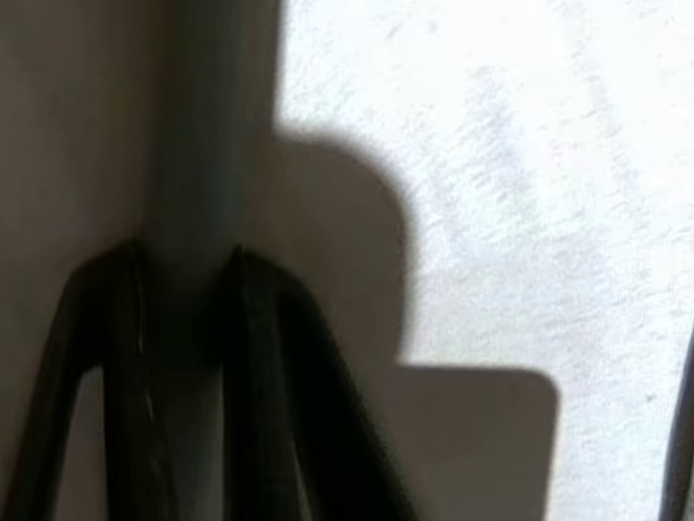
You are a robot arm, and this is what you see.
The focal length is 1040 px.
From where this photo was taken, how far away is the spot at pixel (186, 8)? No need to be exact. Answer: 0.11 m
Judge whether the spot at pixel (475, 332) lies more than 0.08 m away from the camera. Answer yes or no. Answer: yes
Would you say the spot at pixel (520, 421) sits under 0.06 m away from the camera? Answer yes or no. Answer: no
